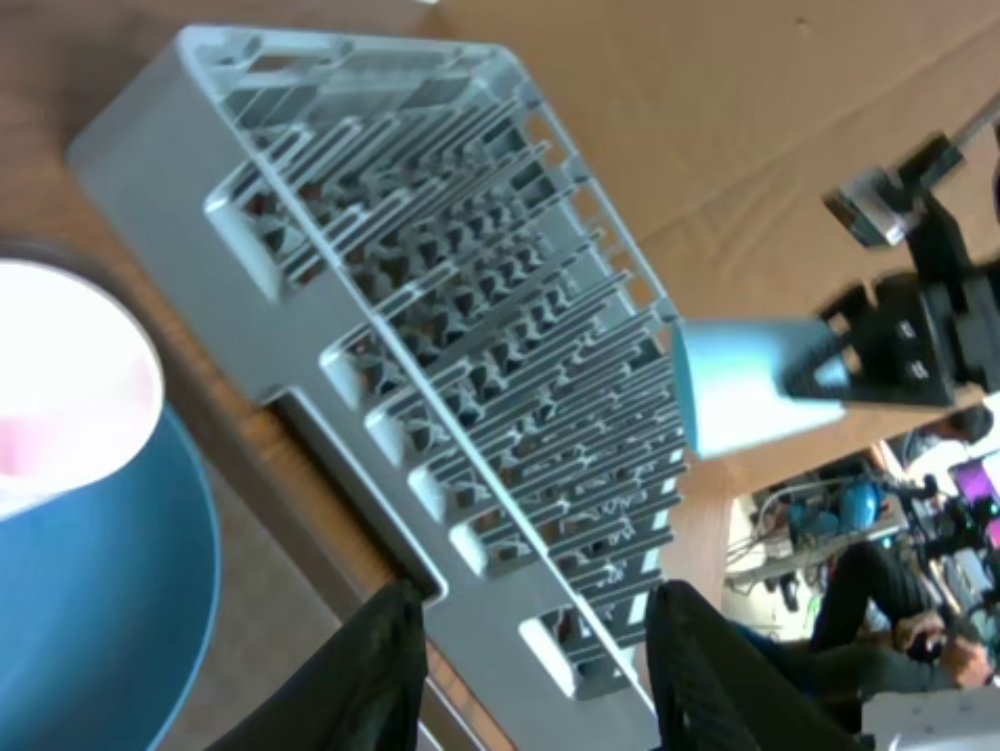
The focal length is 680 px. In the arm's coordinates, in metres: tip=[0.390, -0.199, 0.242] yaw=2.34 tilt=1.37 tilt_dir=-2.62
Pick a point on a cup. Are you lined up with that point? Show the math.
Cup: at (11, 366)
Where the gripper would land if it went straight down: left of the image
Offset right in the image ~ -0.061 m (measured in the arm's xy plane; from this camera angle, the point appears right of the landing spot)
Offset up in the image ~ 0.123 m
Image right, in the arm's axes = (cos(yaw), sin(yaw)) = (cos(2.34), sin(2.34)) = (-0.696, 0.718)
Image up, in the arm's axes = (-sin(yaw), cos(yaw)) = (-0.718, -0.696)
Move = offset right * image right + offset up * image up = -0.061 * (-0.696, 0.718) + 0.123 * (-0.718, -0.696) = (-0.046, -0.129) m
Goal = tip + move = (0.390, -0.199) + (-0.046, -0.129) = (0.344, -0.328) m
Length of the move = sqrt((-0.046)**2 + (-0.129)**2) = 0.137 m
Lined up (within 0.02 m)? 0.137 >= 0.02, so no
